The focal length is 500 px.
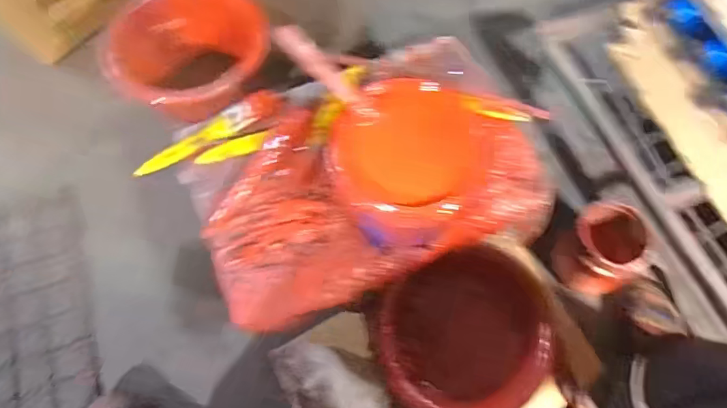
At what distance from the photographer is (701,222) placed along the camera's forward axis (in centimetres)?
63.1

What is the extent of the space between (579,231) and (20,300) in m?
0.74

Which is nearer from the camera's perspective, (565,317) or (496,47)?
(565,317)

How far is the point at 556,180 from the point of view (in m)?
0.76

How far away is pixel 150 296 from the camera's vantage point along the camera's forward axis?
994 millimetres

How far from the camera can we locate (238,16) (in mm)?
689

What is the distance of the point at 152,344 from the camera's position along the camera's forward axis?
64.8 cm

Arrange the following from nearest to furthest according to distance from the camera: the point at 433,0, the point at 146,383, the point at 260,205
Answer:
the point at 260,205 < the point at 146,383 < the point at 433,0

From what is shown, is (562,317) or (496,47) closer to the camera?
(562,317)

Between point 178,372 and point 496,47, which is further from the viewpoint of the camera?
point 496,47

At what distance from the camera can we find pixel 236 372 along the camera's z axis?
67.5 cm

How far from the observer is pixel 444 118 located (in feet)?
1.70

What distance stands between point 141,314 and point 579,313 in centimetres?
77.6

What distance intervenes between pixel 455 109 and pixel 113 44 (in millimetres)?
462

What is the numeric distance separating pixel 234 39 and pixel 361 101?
1.098 feet

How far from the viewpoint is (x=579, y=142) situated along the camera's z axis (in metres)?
0.78

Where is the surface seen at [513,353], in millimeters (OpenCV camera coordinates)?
(191, 188, 620)

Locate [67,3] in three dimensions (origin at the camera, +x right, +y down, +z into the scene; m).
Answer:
(-0.435, -0.297, 0.762)

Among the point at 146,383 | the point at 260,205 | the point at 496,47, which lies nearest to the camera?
the point at 260,205

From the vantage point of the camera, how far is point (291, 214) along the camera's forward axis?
0.55 metres

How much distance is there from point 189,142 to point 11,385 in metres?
0.38

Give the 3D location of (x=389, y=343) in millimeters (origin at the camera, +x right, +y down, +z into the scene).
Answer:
(32, 169, 608)

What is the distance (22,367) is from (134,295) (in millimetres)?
276
